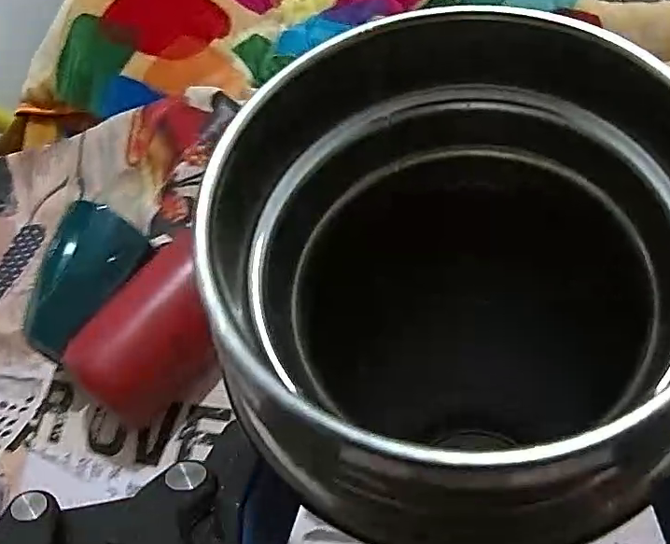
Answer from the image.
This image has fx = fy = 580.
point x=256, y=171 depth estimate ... 9.4 centimeters
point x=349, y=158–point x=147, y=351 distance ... 21.5 centimeters
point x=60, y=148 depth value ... 68.3 centimeters
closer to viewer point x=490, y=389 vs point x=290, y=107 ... point x=290, y=107
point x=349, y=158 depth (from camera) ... 10.7 centimeters
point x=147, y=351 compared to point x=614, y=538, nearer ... point x=614, y=538
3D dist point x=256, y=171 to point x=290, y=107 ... 1.2 centimeters
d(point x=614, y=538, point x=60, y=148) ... 72.7 centimeters
